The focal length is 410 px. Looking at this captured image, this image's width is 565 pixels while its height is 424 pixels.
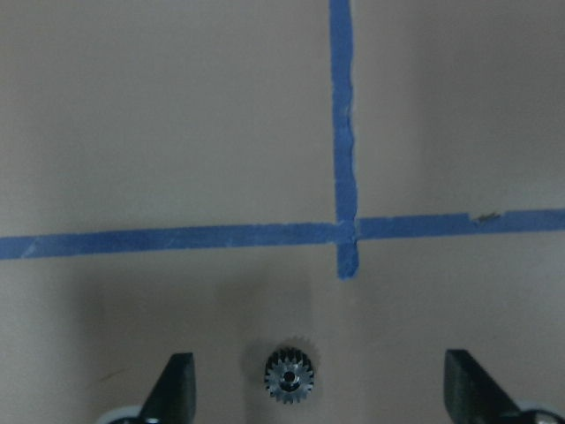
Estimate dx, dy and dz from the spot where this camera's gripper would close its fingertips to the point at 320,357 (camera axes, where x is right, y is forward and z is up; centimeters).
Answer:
(0.4, 2.9, -0.9)

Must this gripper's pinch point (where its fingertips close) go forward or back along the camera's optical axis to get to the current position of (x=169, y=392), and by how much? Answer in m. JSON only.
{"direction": "back", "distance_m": 0.042}

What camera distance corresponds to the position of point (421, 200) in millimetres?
183

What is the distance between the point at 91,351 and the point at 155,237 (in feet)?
0.20

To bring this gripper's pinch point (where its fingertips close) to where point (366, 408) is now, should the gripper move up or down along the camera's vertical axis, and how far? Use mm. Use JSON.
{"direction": "down", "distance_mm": 34}

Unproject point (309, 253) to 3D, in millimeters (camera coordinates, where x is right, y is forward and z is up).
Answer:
(11, 185, -18)

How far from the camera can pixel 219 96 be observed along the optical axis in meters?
0.18

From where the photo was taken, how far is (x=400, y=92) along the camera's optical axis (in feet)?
0.58

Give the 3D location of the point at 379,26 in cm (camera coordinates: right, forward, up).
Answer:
(4.0, 17.5, 8.0)

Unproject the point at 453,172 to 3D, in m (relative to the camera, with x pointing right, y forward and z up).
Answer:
(0.075, 0.182, 0.018)

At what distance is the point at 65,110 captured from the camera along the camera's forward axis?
0.579ft

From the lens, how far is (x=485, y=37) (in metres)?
0.18

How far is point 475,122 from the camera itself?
180 mm

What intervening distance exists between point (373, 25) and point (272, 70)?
0.156 ft

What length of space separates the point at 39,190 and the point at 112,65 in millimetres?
63

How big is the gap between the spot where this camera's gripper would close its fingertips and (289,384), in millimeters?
34

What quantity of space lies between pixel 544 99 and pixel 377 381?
148 mm

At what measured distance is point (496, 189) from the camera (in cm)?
18.4

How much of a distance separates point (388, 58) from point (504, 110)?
0.06 meters

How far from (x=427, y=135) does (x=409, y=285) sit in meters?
0.07

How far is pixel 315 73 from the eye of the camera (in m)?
0.18

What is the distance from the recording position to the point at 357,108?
178 mm
